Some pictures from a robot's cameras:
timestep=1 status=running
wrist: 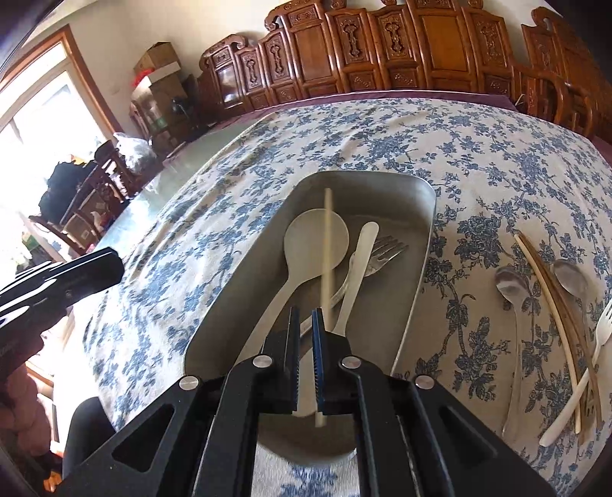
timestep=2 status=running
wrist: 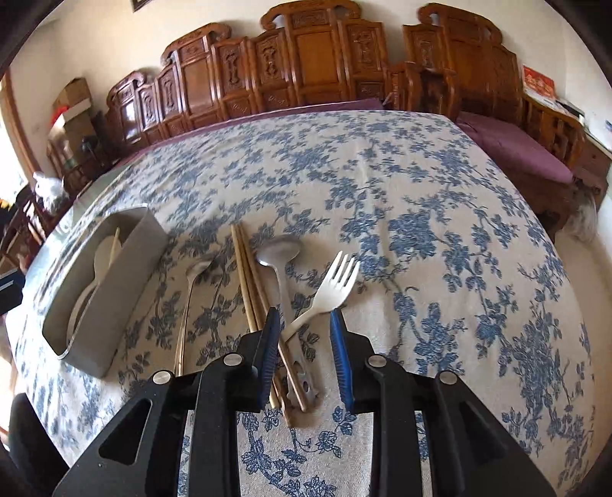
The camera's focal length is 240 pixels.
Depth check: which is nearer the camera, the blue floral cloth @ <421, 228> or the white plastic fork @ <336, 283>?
the white plastic fork
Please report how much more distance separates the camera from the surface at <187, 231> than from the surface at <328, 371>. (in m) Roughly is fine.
0.13 m
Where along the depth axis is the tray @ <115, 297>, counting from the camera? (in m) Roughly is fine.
0.18 m
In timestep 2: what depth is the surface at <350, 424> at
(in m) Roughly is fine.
0.12 m
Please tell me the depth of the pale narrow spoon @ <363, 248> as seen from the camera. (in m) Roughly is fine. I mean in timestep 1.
0.18 m
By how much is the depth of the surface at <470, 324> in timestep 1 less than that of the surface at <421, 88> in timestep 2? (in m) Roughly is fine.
0.33 m
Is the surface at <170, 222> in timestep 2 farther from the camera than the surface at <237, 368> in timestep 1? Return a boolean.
true
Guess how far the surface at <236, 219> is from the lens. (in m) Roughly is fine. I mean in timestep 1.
0.31 m
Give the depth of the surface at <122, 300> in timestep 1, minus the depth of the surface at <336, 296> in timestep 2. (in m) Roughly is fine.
0.12 m
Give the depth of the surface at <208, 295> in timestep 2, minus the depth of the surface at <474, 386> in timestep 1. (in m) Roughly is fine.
0.09 m
